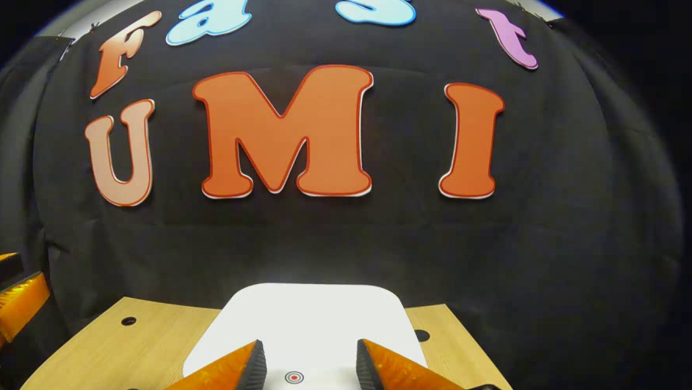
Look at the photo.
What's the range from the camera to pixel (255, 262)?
539 millimeters
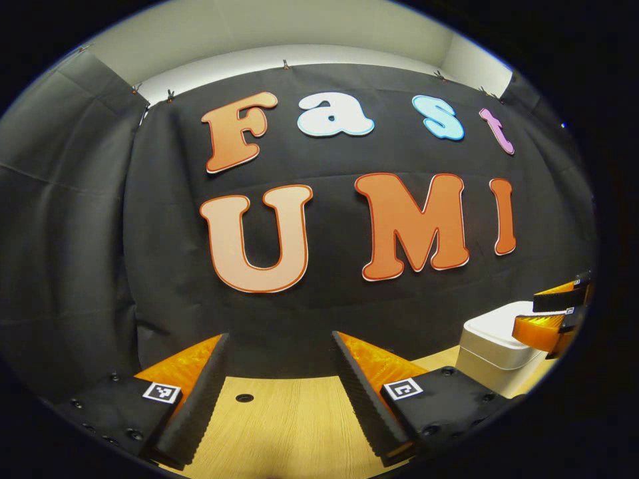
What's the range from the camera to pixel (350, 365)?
97 millimeters
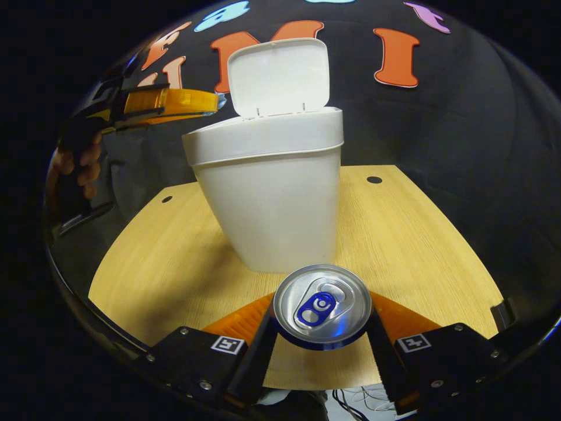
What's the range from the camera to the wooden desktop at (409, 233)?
330 millimeters
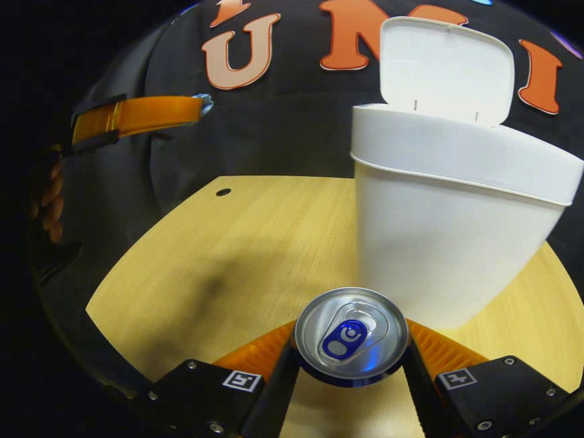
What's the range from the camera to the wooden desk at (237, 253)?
427 millimeters
